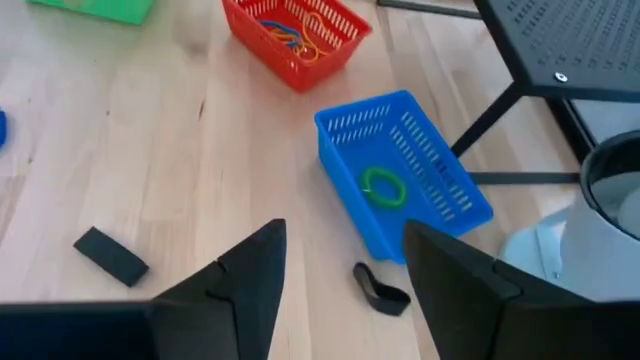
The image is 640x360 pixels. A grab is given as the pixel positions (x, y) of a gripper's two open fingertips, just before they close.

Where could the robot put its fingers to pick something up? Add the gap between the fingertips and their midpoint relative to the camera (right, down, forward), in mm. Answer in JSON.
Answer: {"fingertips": [[91, 280], [134, 237]], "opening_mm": 42, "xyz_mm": [-163, 64, 257]}

